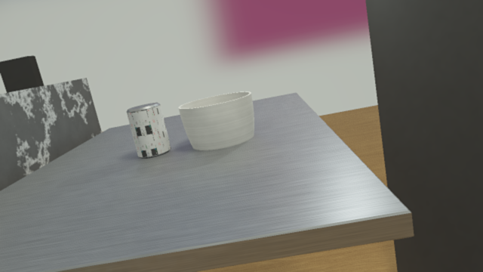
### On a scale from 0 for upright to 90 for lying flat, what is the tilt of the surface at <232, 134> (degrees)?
10

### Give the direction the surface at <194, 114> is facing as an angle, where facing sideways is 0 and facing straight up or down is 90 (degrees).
2

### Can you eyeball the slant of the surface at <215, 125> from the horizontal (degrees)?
84

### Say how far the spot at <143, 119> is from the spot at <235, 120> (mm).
197

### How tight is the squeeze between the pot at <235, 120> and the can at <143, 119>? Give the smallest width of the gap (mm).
39

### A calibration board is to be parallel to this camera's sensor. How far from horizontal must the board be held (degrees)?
77

